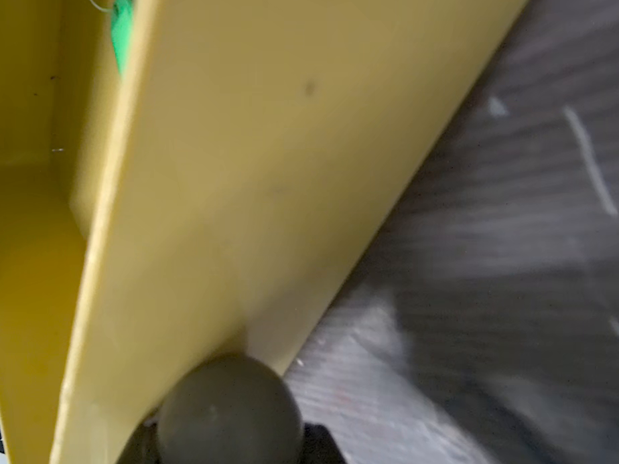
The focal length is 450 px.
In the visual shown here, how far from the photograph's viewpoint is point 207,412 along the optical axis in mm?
81

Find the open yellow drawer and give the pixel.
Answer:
(315, 63)

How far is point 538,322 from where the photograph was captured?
0.085 m

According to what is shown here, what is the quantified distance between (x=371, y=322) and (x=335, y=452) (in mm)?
29

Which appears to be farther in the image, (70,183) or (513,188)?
(70,183)

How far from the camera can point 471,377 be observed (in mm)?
96

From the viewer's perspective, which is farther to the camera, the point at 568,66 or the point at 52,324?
the point at 52,324

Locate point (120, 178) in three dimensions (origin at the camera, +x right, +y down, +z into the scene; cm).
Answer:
(-2.2, -0.6, 4.8)

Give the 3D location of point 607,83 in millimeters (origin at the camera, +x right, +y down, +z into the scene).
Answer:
(42, -20, 70)

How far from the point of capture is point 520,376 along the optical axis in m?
0.089

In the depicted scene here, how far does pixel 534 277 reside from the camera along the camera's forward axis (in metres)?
0.083

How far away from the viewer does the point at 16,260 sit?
0.195 meters

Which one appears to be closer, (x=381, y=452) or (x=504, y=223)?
(x=504, y=223)

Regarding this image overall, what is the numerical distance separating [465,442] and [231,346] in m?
0.050

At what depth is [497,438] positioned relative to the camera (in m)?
0.094

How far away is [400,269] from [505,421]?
3.1 centimetres

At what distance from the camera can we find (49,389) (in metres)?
0.170
